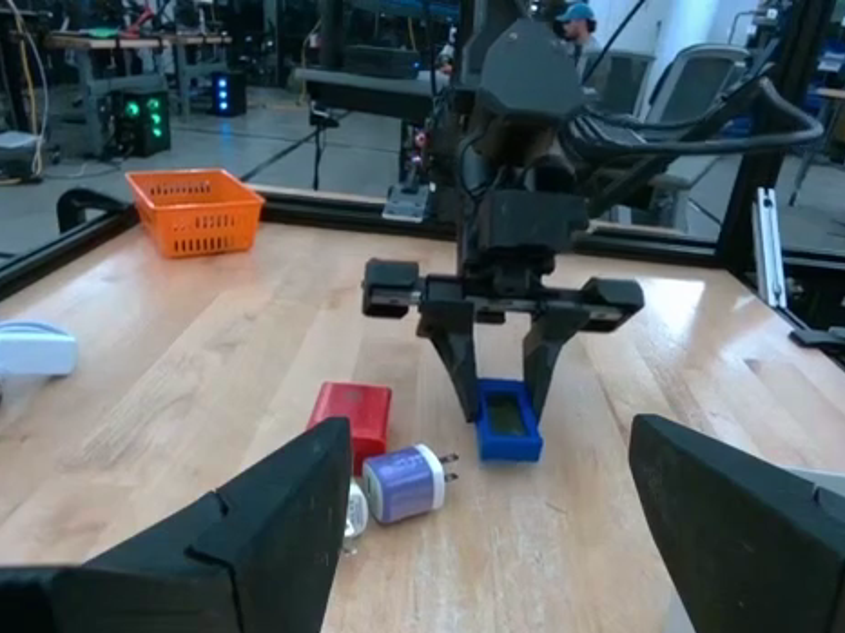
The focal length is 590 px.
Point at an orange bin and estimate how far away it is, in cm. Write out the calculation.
Location: (198, 207)
Endpoints: (140, 215), (260, 209)
Apparent span = √((260 - 140)² + (215 - 209)²) = 120 px
Actual span ≈ 11.8 cm
Depth = focal length × actual span / apparent span = 590 × 11.8 / 120 = 58.0 cm
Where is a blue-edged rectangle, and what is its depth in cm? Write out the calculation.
Location: (508, 423)
Endpoints: (477, 420), (537, 420)
Apparent span = 537 - 477 = 60 px
Actual span ≈ 3.6 cm
Depth = focal length × actual span / apparent span = 590 × 3.6 / 60 = 35.4 cm
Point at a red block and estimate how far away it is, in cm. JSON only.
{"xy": [347, 399], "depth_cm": 34.7}
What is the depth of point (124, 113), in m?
4.153
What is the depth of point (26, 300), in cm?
48.2
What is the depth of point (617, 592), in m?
0.279
